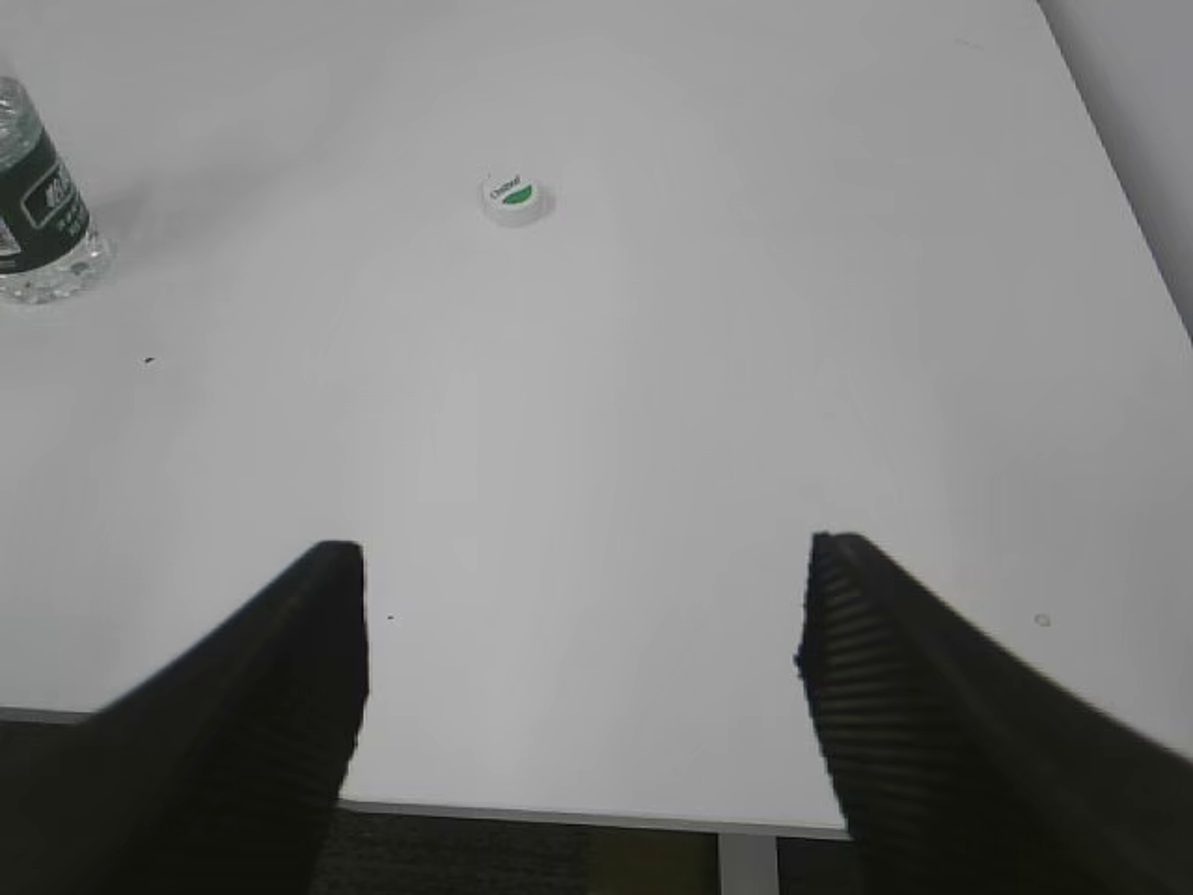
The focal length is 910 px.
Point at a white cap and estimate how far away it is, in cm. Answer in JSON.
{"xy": [511, 196], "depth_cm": 49.6}
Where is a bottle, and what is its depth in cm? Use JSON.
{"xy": [56, 252], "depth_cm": 42.7}
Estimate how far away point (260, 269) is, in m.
0.468
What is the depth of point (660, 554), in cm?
38.7
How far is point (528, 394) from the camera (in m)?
0.432
